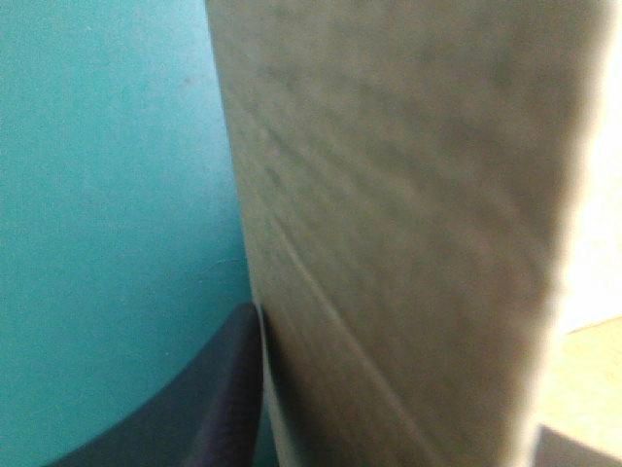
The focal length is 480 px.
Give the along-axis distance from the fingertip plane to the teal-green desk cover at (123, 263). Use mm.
Depth-wise, along the approach, the teal-green desk cover at (123, 263) lies in front of the fingers by 99 mm.
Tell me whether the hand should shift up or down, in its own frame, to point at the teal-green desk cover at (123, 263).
For pointing at the teal-green desk cover at (123, 263), the required vertical shift in the gripper frame is down.
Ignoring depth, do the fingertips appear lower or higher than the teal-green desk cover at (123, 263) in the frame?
The fingertips are lower in the frame.
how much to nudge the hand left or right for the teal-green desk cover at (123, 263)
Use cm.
For the fingers to line up with the teal-green desk cover at (123, 263), the hand should shift 8.5 cm to the left.
